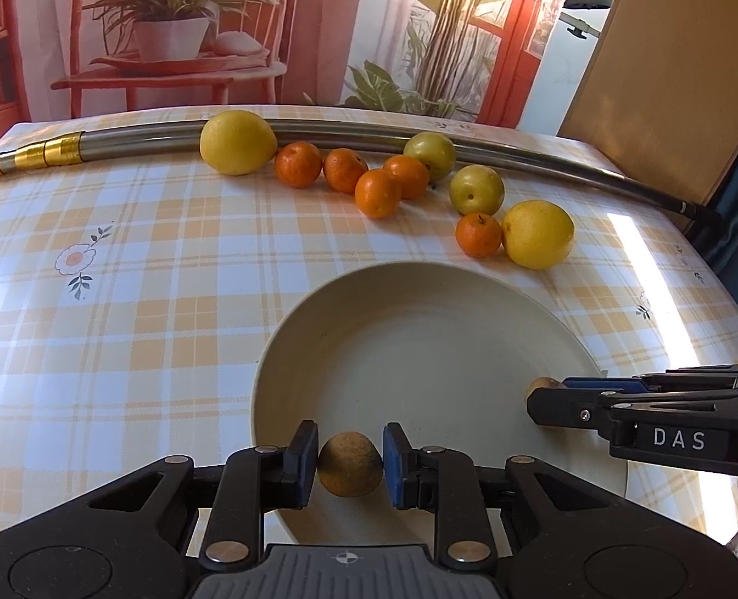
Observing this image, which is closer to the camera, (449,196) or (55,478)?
(55,478)

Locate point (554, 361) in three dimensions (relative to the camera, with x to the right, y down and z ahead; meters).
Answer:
(0.115, 0.036, 0.234)

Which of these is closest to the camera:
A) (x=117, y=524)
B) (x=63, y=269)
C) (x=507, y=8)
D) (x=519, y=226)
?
(x=117, y=524)

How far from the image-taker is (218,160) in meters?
0.29

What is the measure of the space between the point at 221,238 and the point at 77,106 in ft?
2.21

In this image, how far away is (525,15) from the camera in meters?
0.62

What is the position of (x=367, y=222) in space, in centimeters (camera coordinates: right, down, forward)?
(-0.1, -5.8, 30.8)

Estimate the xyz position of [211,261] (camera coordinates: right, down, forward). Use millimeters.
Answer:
(-100, -25, 249)

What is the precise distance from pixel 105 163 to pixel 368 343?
29.3cm

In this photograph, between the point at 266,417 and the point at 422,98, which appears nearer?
the point at 266,417

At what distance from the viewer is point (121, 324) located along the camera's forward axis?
0.20 meters

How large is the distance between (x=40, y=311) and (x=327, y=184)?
23.8cm

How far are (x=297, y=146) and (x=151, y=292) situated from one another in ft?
0.52

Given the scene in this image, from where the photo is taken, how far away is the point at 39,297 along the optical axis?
20.1 cm

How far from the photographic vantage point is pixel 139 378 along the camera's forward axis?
185mm

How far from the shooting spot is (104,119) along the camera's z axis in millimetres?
374

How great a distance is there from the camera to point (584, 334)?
0.28 metres

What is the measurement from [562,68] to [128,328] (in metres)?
1.14

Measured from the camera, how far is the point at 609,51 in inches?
21.02

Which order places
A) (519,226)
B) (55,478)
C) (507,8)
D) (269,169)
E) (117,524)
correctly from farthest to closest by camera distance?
(507,8), (269,169), (519,226), (55,478), (117,524)

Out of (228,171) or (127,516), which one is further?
(228,171)

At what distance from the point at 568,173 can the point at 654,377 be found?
1.101 feet

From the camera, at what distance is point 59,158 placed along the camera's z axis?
286 millimetres
